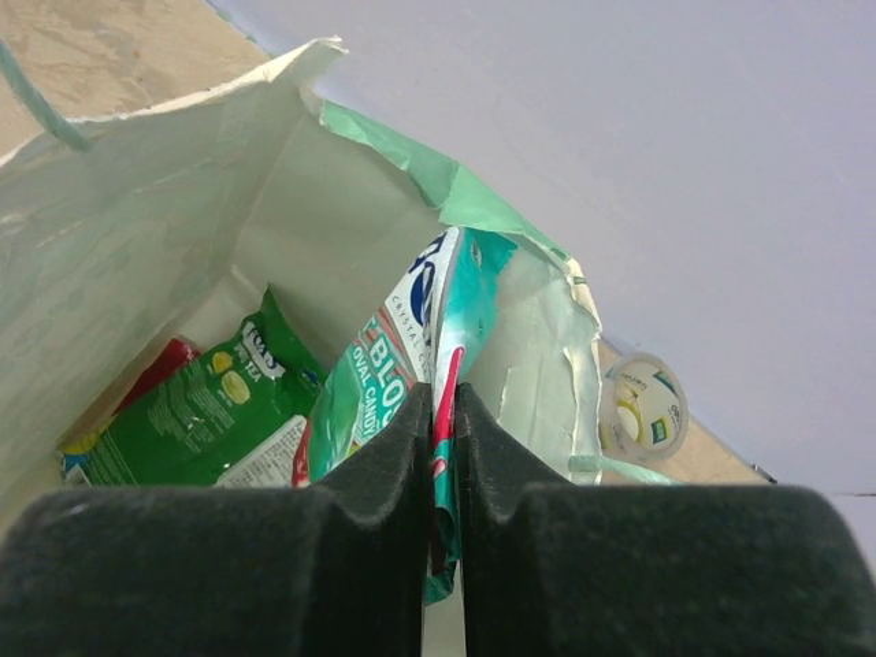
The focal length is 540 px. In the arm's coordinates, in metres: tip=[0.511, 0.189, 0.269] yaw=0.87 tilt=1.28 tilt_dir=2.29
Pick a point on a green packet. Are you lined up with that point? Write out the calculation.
Green packet: at (223, 423)
Spot straight below the gripper: (443, 392)
Gap right in the picture ≈ -0.045 m
Gap up in the picture ≈ 0.021 m, after correcting for the viewing angle (in raw pixels, the point is below the landing spot)
Picture right, in the arm's axes = (cos(yaw), sin(yaw)) = (cos(0.87), sin(0.87)) = (0.645, 0.764)
Picture up, in the arm's axes = (-sin(yaw), cos(yaw)) = (-0.764, 0.645)
Move = gap right × picture right + gap up × picture up = -0.045 × (0.645, 0.764) + 0.021 × (-0.764, 0.645) = (-0.045, -0.021) m
New position = tip + move = (0.511, 0.189) + (-0.045, -0.021) = (0.466, 0.168) m
Distance to move = √((-0.045)² + (-0.021)²) = 0.050 m
Lined up (within 0.02 m)? 0.050 ≥ 0.02, so no
